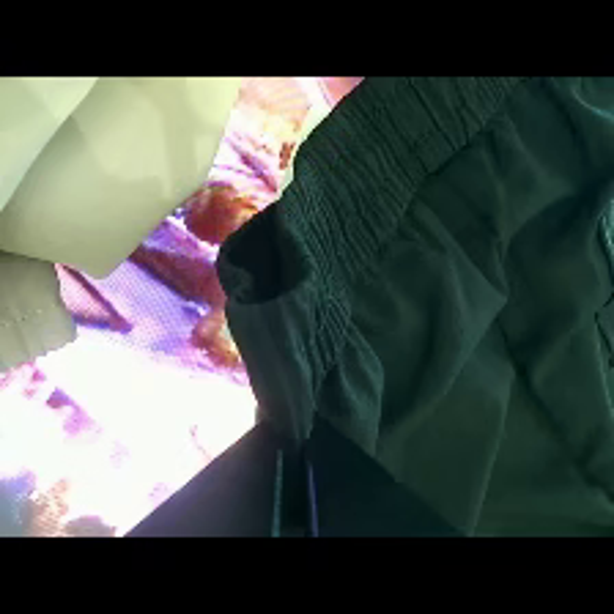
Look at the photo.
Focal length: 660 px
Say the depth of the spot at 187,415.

24.6 cm

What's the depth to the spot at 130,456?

23.5 cm

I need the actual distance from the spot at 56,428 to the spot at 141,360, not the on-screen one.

3.7 cm

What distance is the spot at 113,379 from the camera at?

23.2 cm

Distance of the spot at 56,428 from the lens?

22.2 cm

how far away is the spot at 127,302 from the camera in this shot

23.3 cm

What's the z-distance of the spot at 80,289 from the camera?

22.5 cm

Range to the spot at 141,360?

23.6 cm

